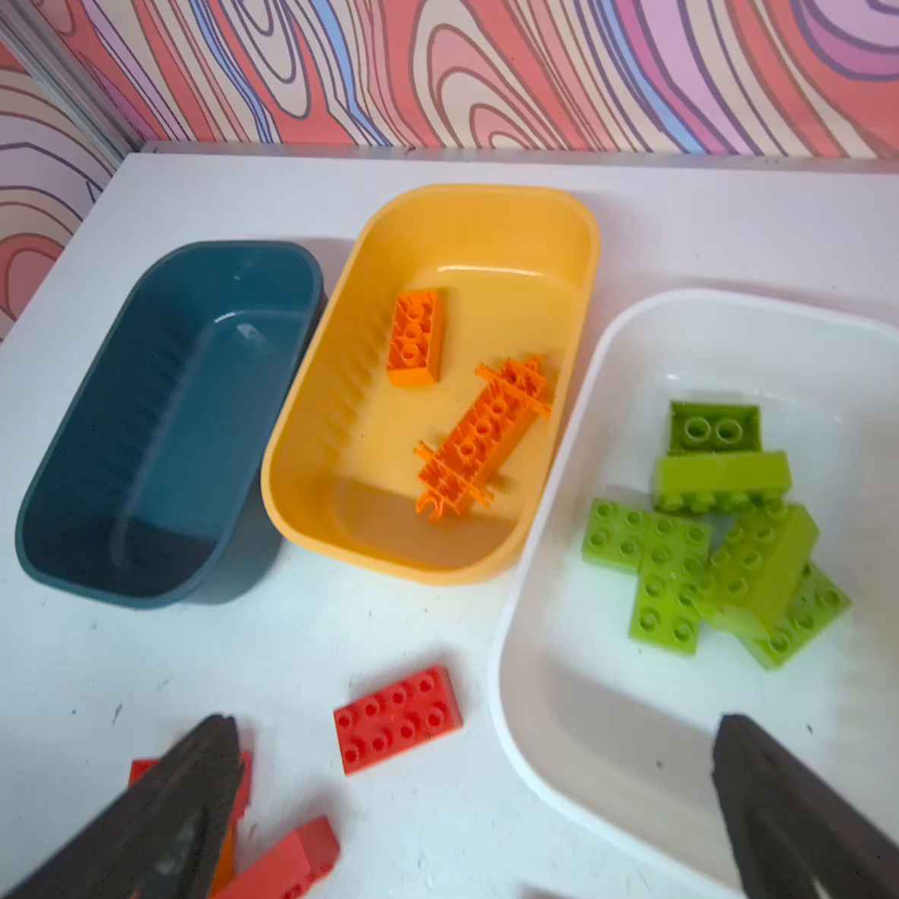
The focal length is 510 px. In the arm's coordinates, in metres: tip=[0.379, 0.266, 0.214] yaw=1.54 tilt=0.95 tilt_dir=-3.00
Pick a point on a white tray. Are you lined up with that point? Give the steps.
White tray: pixel (606, 712)
Where the gripper would land, going straight down: (553, 727)
Offset right in the image ≈ 0.028 m
Offset up in the image ≈ 0.007 m
Image right, in the arm's axes = (cos(yaw), sin(yaw)) = (cos(1.54), sin(1.54)) = (0.031, 1.000)
Image up, in the arm's axes = (-sin(yaw), cos(yaw)) = (-1.000, 0.031)
Move = offset right * image right + offset up * image up = 0.028 * (0.031, 1.000) + 0.007 * (-1.000, 0.031) = (-0.006, 0.028) m
Goal = tip + move = (0.379, 0.266) + (-0.006, 0.028) = (0.373, 0.294) m
Length of the move = sqrt((-0.006)^2 + 0.028^2) = 0.029 m
Lined up (within 0.02 m)? 0.029 >= 0.02, so no
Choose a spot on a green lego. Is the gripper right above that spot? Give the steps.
Green lego: pixel (707, 481)
Where the gripper would land, going straight down: (553, 727)
Offset right in the image ≈ 0.092 m
Offset up in the image ≈ 0.107 m
Image right, in the arm's axes = (cos(yaw), sin(yaw)) = (cos(1.54), sin(1.54)) = (0.031, 1.000)
Image up, in the arm's axes = (-sin(yaw), cos(yaw)) = (-1.000, 0.031)
Move = offset right * image right + offset up * image up = 0.092 * (0.031, 1.000) + 0.107 * (-1.000, 0.031) = (-0.104, 0.095) m
Goal = tip + move = (0.379, 0.266) + (-0.104, 0.095) = (0.275, 0.361) m
Length of the move = sqrt((-0.104)^2 + 0.095^2) = 0.141 m
Lined up (within 0.02 m)? 0.141 >= 0.02, so no
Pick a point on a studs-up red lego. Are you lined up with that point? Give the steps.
Studs-up red lego: pixel (409, 712)
Where the gripper would land, going straight down: (553, 727)
Offset right in the image ≈ -0.074 m
Offset up in the image ≈ 0.008 m
Image right, in the arm's axes = (cos(yaw), sin(yaw)) = (cos(1.54), sin(1.54)) = (0.031, 1.000)
Image up, in the arm's axes = (-sin(yaw), cos(yaw)) = (-1.000, 0.031)
Move = offset right * image right + offset up * image up = -0.074 * (0.031, 1.000) + 0.008 * (-1.000, 0.031) = (-0.010, -0.074) m
Goal = tip + move = (0.379, 0.266) + (-0.010, -0.074) = (0.369, 0.192) m
Length of the move = sqrt((-0.010)^2 + (-0.074)^2) = 0.075 m
Lined up (within 0.02 m)? 0.075 >= 0.02, so no
